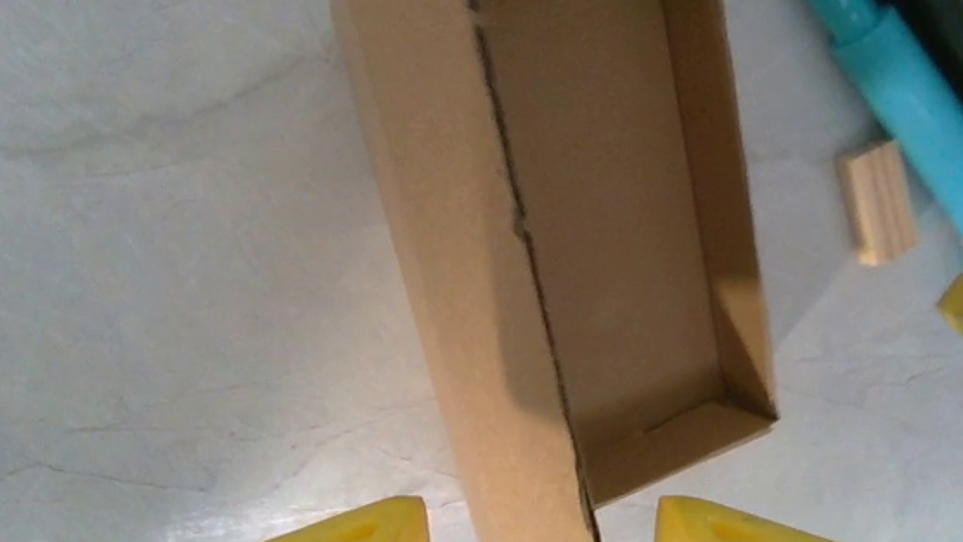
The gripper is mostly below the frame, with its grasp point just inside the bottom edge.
Q1. How far away along the pointing direction is the paper box at x=600, y=205 from the gripper fingertips?
[A] 376 millimetres [B] 226 millimetres
A1. [B] 226 millimetres

Q2. What is the separation between the fingertips and the teal tube at x=911, y=99?
[A] 221 millimetres [B] 316 millimetres
A2. [B] 316 millimetres

Q3. What's the horizontal offset of the paper box at x=600, y=205 from the tool tip in this view?
[A] 28 millimetres to the right [B] 28 millimetres to the left
A3. [A] 28 millimetres to the right

